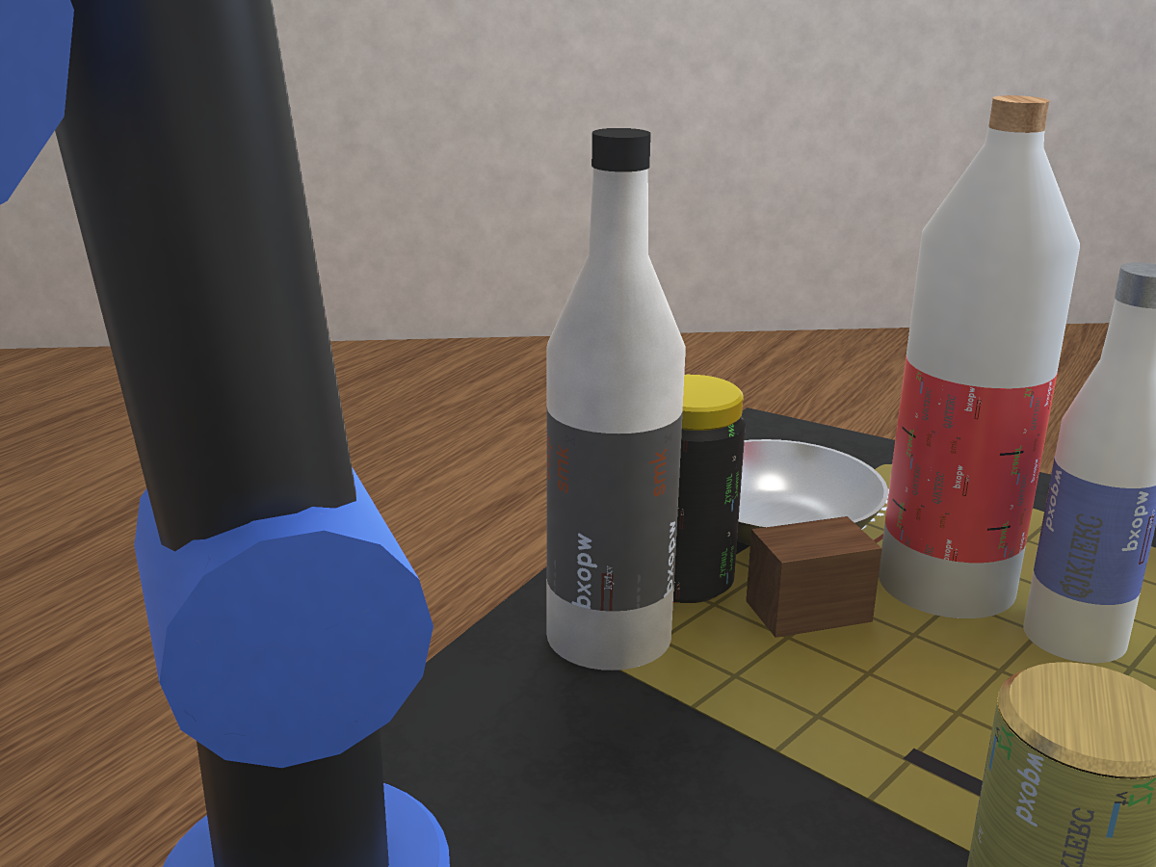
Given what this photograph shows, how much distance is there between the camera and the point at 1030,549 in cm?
83.4

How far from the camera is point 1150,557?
82.6cm

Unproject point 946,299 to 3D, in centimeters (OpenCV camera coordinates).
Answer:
(21.1, -7.7, 68.6)

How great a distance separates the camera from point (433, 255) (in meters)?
3.479

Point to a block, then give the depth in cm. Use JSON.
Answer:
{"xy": [812, 576], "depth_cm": 71.9}

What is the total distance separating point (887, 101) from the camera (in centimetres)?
343.8

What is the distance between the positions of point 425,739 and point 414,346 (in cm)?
293.5

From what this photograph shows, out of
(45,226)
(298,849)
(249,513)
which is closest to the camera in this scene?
(249,513)

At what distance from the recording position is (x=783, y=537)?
0.738m

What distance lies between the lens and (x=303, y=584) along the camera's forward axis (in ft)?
1.311

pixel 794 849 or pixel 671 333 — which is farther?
pixel 671 333

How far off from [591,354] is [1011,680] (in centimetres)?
25.7

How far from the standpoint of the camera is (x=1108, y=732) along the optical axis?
0.471 m

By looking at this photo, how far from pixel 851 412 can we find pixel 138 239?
112.08 inches

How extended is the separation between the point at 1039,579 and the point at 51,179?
3191 mm

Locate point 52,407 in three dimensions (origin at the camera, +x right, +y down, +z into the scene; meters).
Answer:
(-1.341, -0.065, 3.052)

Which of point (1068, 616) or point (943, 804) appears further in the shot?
point (1068, 616)

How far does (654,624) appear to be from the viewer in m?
0.694
